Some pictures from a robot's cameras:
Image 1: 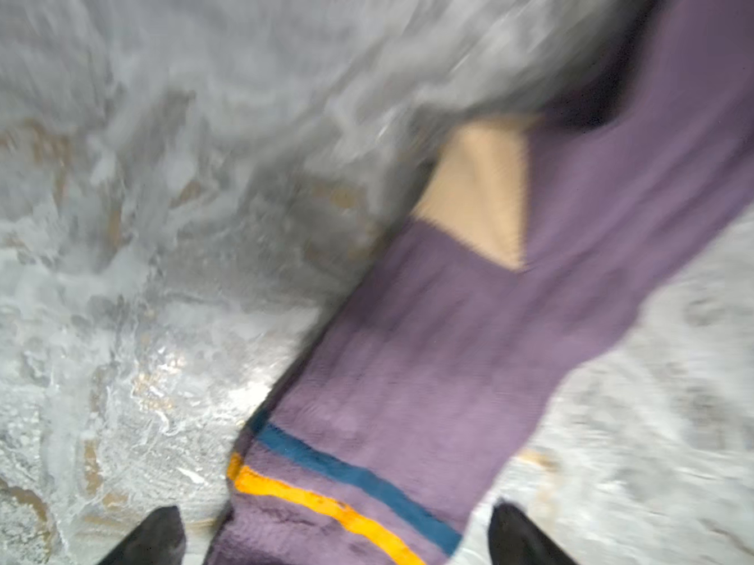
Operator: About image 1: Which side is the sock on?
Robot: Right
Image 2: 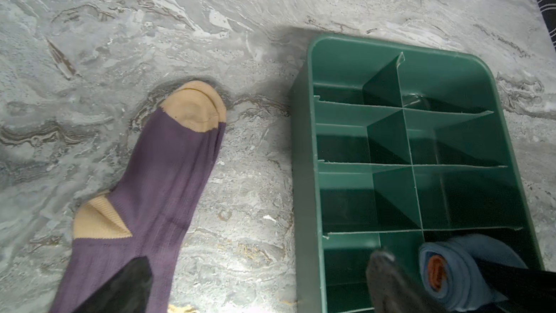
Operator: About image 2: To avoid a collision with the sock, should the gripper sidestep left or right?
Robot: Right
